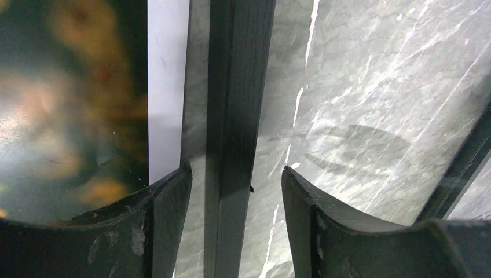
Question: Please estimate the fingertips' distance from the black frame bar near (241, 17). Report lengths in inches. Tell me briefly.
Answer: About 3.3 in.

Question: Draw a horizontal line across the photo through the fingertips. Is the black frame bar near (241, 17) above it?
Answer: Yes.

